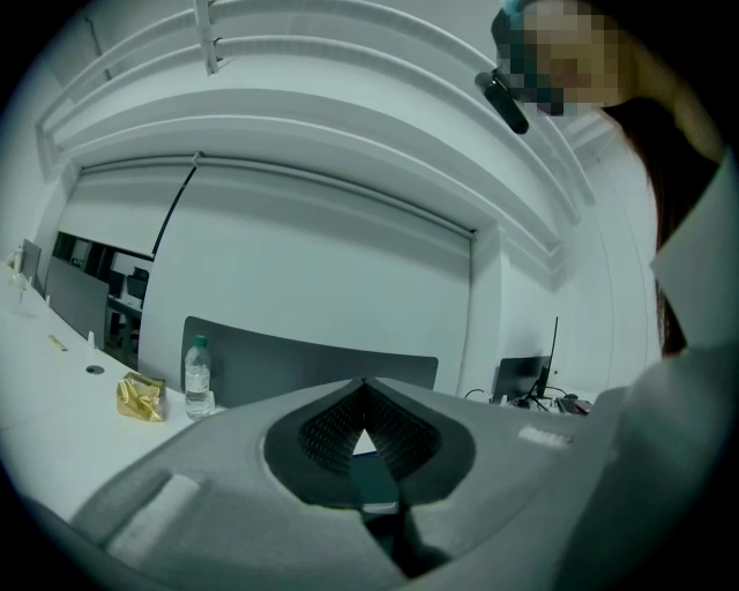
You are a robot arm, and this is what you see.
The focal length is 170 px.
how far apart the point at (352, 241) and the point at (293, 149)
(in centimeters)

55.0 centimeters

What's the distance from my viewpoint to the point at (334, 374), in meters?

0.466 meters

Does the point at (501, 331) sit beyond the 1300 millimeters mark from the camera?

no

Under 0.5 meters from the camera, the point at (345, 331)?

no

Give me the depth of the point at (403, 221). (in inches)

36.8 inches

